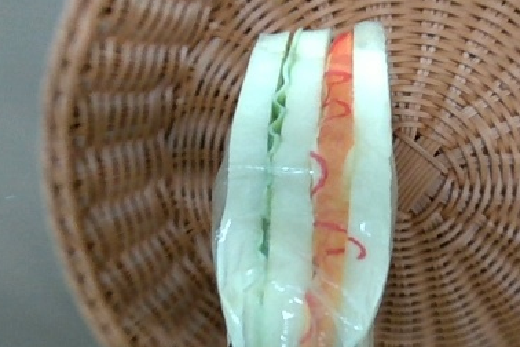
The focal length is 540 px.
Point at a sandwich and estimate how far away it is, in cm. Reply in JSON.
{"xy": [306, 254], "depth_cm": 14.0}
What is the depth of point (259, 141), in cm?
15.2
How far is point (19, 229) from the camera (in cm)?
27.9
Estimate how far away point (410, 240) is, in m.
0.252
